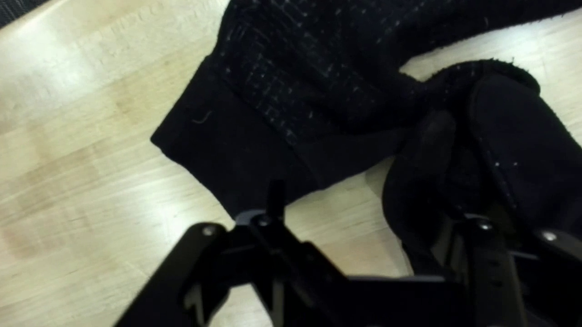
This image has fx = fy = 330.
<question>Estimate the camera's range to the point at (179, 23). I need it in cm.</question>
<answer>17.0 cm</answer>
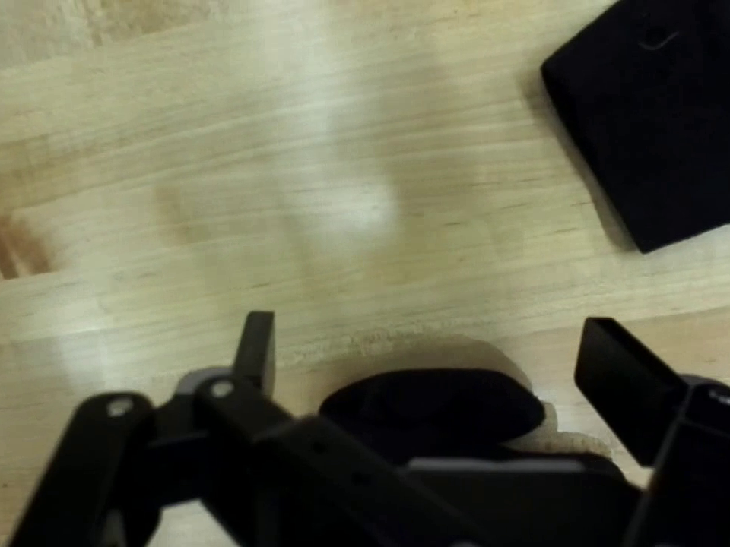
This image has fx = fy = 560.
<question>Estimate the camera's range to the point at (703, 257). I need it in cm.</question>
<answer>20.2 cm</answer>
